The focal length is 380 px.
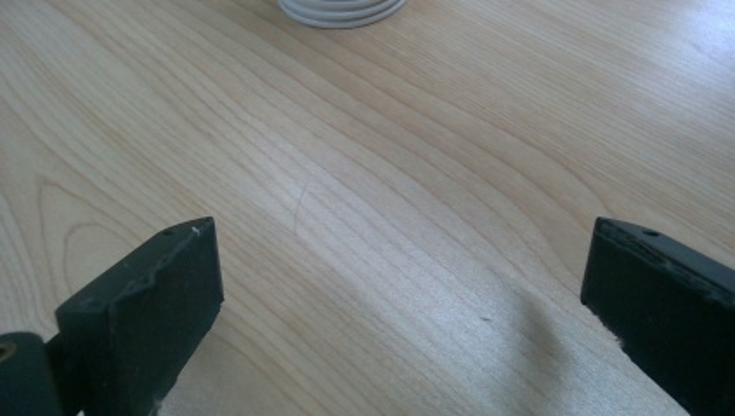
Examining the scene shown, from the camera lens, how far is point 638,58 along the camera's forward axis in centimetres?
16.5

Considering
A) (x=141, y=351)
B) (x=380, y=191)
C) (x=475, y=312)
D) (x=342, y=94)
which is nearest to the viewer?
(x=141, y=351)

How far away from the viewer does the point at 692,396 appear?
0.209ft

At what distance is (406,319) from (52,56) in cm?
21.0

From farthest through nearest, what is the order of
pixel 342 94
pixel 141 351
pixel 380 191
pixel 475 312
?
1. pixel 342 94
2. pixel 380 191
3. pixel 475 312
4. pixel 141 351

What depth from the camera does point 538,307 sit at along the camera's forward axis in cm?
11.3

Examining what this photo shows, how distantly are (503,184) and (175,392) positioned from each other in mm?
123

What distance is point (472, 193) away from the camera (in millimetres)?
134

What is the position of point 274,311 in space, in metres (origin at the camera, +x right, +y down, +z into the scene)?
(-0.028, 0.032, 0.116)

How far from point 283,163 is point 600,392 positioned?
0.124m

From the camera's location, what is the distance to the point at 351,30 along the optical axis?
0.600ft

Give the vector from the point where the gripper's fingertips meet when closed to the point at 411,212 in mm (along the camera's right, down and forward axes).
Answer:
(7, -5, 19)

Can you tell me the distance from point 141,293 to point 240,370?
0.057 meters

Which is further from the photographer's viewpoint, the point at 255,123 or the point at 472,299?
the point at 255,123

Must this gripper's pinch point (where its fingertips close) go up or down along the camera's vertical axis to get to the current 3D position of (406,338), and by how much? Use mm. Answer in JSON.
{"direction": "down", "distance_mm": 32}

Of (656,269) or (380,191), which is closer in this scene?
(656,269)

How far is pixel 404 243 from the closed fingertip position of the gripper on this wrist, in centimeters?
1.4

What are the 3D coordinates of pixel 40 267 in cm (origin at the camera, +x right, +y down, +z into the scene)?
(-11.0, 2.0, 12.6)

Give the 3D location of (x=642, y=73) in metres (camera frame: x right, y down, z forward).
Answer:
(0.118, -0.057, 0.160)

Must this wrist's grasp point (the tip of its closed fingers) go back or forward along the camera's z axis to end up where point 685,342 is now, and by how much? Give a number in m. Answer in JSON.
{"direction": "back", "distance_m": 0.049}

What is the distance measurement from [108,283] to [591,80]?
0.596 feet

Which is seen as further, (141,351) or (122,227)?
(122,227)

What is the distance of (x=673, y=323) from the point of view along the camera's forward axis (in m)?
0.066

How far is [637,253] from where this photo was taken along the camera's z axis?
7.2 cm

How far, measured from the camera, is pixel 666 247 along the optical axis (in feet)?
0.233

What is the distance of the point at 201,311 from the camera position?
0.080 m

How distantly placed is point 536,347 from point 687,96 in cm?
12.7
